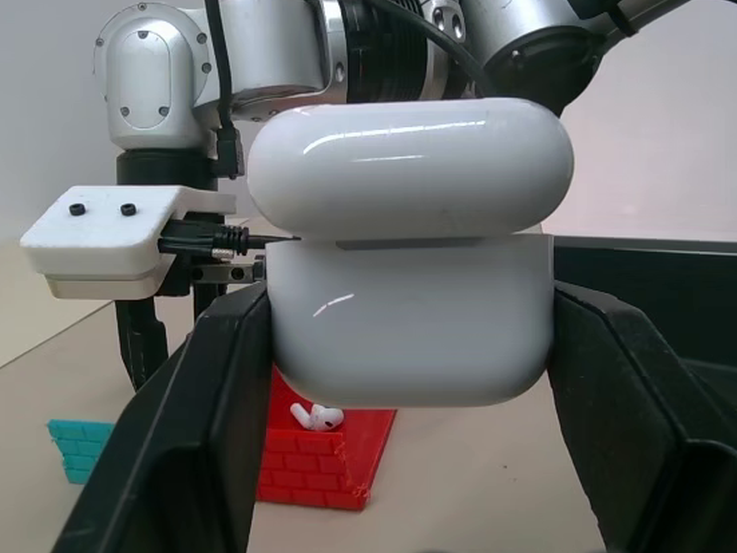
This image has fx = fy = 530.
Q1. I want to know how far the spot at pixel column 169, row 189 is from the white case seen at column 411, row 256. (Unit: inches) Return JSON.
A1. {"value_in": 5.9}

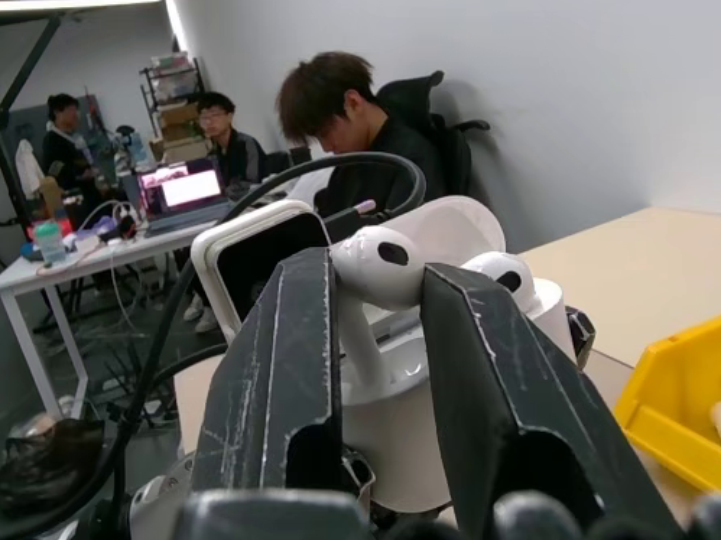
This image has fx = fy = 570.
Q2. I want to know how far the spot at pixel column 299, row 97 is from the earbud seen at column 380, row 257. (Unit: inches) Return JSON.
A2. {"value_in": 44.0}

